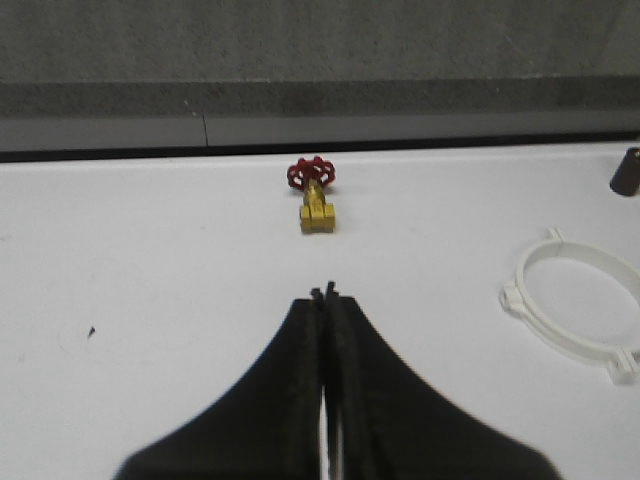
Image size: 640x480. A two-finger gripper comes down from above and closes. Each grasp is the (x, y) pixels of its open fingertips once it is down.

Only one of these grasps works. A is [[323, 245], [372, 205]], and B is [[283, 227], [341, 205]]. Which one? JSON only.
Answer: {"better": "B", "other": "slips"}

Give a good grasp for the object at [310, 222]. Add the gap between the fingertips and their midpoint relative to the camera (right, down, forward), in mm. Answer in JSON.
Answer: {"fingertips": [[292, 200], [332, 195]], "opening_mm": 43, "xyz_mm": [-8, -21, 515]}

